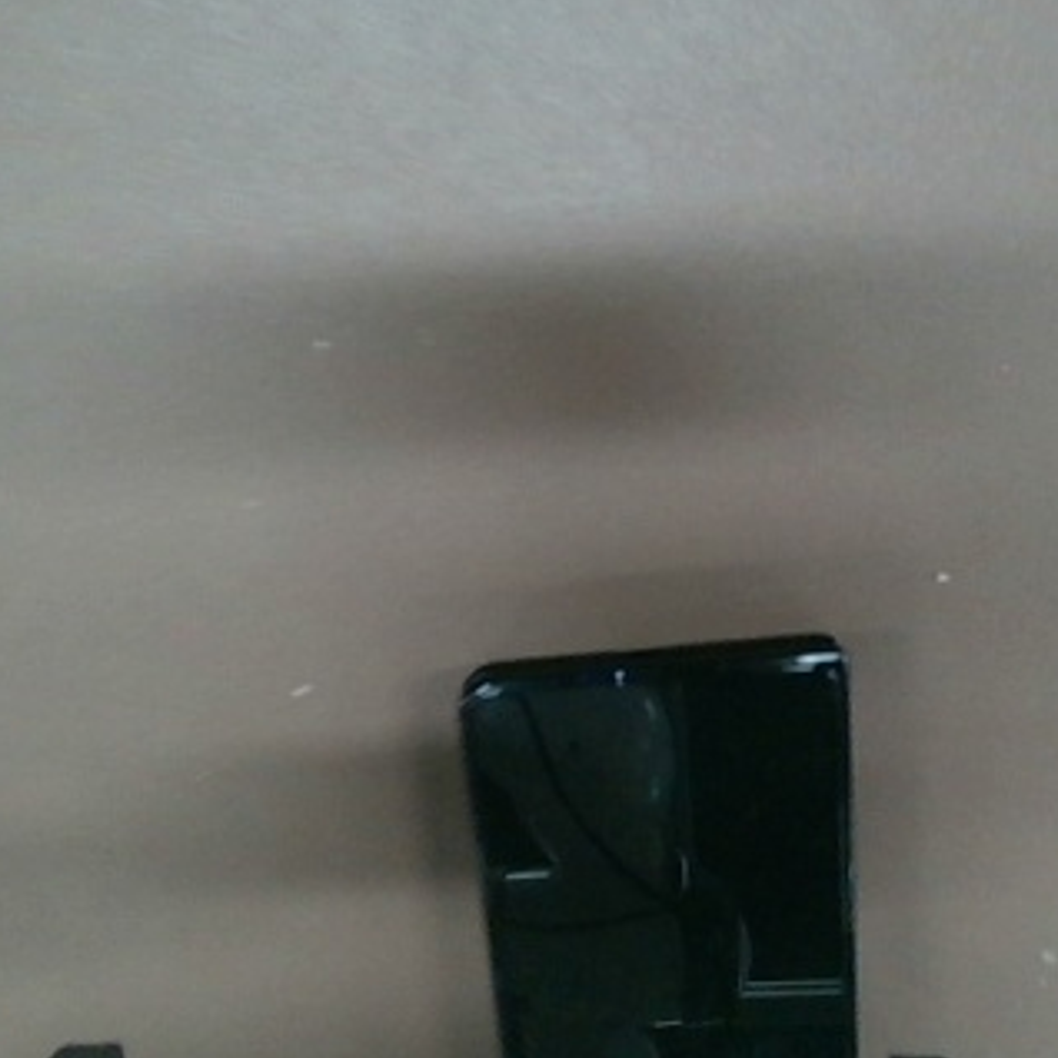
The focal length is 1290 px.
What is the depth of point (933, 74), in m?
0.211
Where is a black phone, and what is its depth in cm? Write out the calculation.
Location: (657, 793)
Edge pixels: (498, 1006), (853, 980)
Size in pixels = √((853 − 498)² + (1006 − 980)²) = 356 px
True size ≈ 6.9 cm
Distance = focal length × true size ÷ size in pixels = 1290 × 6.9 ÷ 356 = 25.0 cm
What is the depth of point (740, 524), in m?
0.234
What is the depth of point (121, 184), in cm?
21.2
